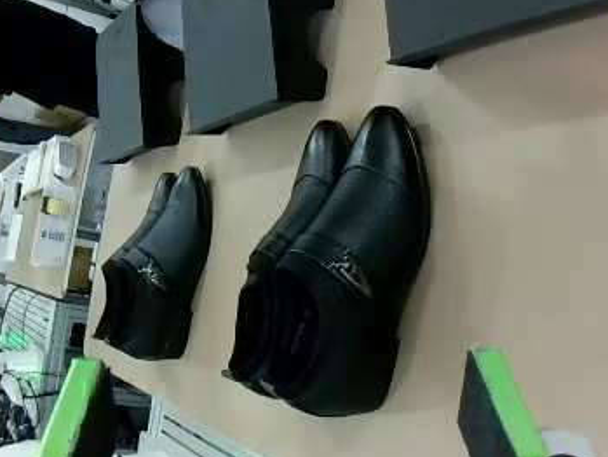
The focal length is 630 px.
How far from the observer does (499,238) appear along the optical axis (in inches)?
18.36

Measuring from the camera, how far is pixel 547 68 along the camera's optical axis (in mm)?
450

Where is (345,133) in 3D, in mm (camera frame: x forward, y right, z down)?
(615, 42, -93)

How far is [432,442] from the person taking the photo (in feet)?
1.56

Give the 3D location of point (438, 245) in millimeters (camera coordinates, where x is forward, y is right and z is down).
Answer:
(515, 111, 14)

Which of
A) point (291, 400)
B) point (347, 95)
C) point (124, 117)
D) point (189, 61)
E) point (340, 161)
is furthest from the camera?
point (124, 117)

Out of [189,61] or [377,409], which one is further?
[189,61]

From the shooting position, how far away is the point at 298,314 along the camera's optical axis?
51.5 cm

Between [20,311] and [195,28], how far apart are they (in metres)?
2.14

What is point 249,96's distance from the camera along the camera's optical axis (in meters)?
0.69

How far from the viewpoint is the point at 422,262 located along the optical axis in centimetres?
52.6

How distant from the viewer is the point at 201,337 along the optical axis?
81.5 centimetres

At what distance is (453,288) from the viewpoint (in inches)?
19.38

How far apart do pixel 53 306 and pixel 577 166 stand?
1998mm

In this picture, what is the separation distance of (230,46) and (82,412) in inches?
25.41

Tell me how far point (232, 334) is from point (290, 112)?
275mm

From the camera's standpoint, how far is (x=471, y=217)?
49.3cm

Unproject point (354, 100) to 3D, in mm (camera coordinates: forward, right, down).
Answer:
(645, 53, -133)

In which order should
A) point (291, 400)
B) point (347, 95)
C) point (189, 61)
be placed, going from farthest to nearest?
point (189, 61) → point (347, 95) → point (291, 400)

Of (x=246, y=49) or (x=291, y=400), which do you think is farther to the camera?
(x=246, y=49)

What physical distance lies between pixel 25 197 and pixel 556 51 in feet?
8.66

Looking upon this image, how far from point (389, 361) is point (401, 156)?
17.4 centimetres
